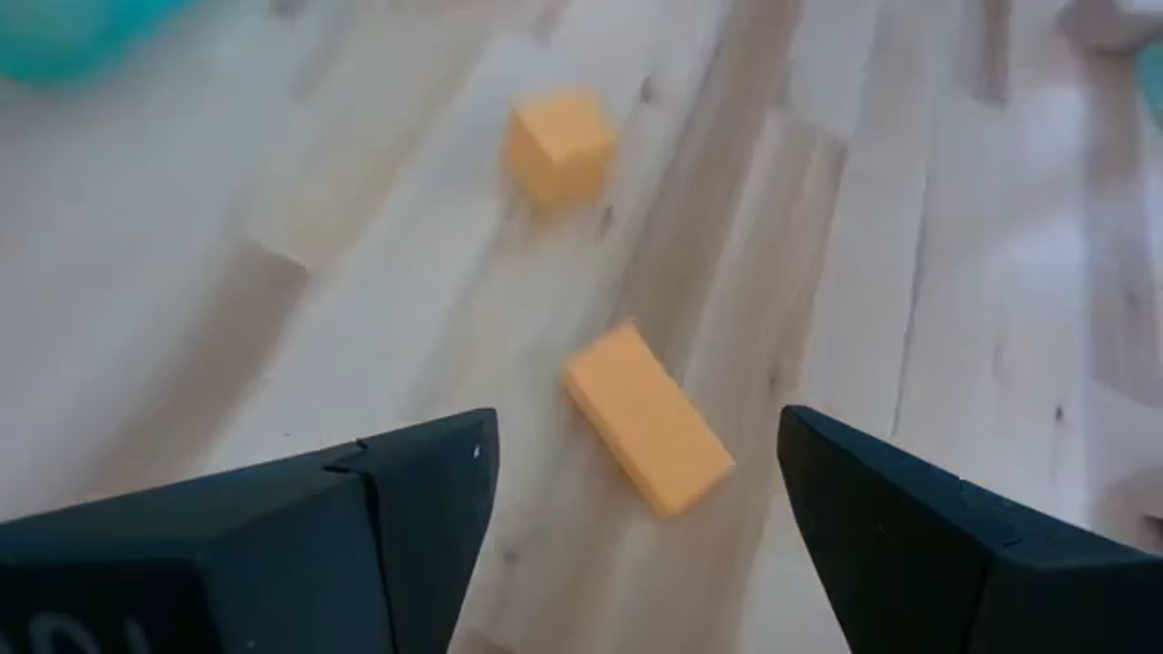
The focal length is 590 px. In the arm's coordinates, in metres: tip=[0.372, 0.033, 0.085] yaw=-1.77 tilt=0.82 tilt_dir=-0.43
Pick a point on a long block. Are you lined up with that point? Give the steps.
Long block: pixel (647, 422)
Where the gripper would land, going straight down: (549, 512)
Error right in the image: about 0.030 m
Error up in the image: about 0.028 m
Image right, in the arm's axes = (cos(yaw), sin(yaw)) = (cos(-1.77), sin(-1.77)) = (-0.198, -0.980)
Image up, in the arm's axes = (-sin(yaw), cos(yaw)) = (0.980, -0.198)
Move = error right * image right + error up * image up = 0.030 * (-0.198, -0.980) + 0.028 * (0.980, -0.198) = (0.021, -0.035) m
New position = tip + move = (0.372, 0.033) + (0.021, -0.035) = (0.393, -0.002) m
Distance to move = sqrt(0.021^2 + (-0.035)^2) = 0.041 m
Lined up (within 0.02 m)? 0.041 >= 0.02, so no
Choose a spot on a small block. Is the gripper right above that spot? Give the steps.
Small block: pixel (560, 142)
Where the gripper would land, going straight down: (549, 512)
Error right in the image: about -0.005 m
Error up in the image: about 0.126 m
Image right, in the arm's axes = (cos(yaw), sin(yaw)) = (cos(-1.77), sin(-1.77)) = (-0.198, -0.980)
Image up, in the arm's axes = (-sin(yaw), cos(yaw)) = (0.980, -0.198)
Move = error right * image right + error up * image up = -0.005 * (-0.198, -0.980) + 0.126 * (0.980, -0.198) = (0.124, -0.020) m
New position = tip + move = (0.372, 0.033) + (0.124, -0.020) = (0.496, 0.013) m
Distance to move = sqrt(0.124^2 + (-0.020)^2) = 0.126 m
Lined up (within 0.02 m)? 0.126 >= 0.02, so no
